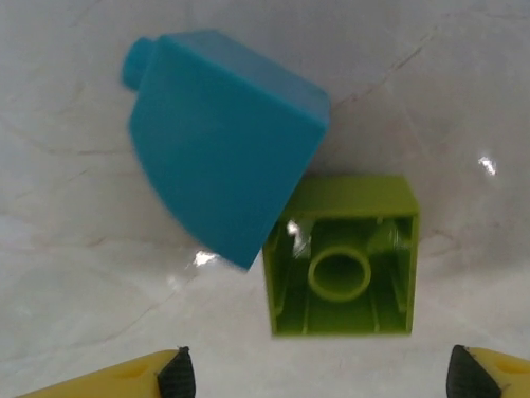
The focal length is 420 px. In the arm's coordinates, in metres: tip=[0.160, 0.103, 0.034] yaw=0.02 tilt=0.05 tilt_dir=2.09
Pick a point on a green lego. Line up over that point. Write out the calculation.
Green lego: pixel (343, 259)
Spot straight below the gripper: (321, 299)
Gap right in the image ≈ 0.005 m
Gap up in the image ≈ 0.022 m
Image right, in the arm's axes = (cos(yaw), sin(yaw)) = (cos(0.02), sin(0.02)) = (1.000, 0.020)
Image up, in the arm's axes = (-sin(yaw), cos(yaw)) = (-0.020, 1.000)
Move = gap right × image right + gap up × image up = 0.005 × (1.000, 0.020) + 0.022 × (-0.020, 1.000) = (0.005, 0.022) m
New position = tip + move = (0.160, 0.103) + (0.005, 0.022) = (0.165, 0.125) m
Distance to move = √(0.005² + 0.022²) = 0.023 m
Lined up already (within 0.02 m)? 0.023 ≥ 0.02, so no
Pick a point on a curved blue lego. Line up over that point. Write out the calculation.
Curved blue lego: pixel (223, 138)
Spot straight below the gripper: (321, 299)
Gap right in the image ≈ -0.015 m
Gap up in the image ≈ 0.053 m
Image right, in the arm's axes = (cos(yaw), sin(yaw)) = (cos(0.02), sin(0.02)) = (1.000, 0.020)
Image up, in the arm's axes = (-sin(yaw), cos(yaw)) = (-0.020, 1.000)
Move = gap right × image right + gap up × image up = -0.015 × (1.000, 0.020) + 0.053 × (-0.020, 1.000) = (-0.016, 0.053) m
New position = tip + move = (0.160, 0.103) + (-0.016, 0.053) = (0.144, 0.156) m
Distance to move = √((-0.016)² + 0.053²) = 0.055 m
Lined up already (within 0.02 m)? 0.055 ≥ 0.02, so no
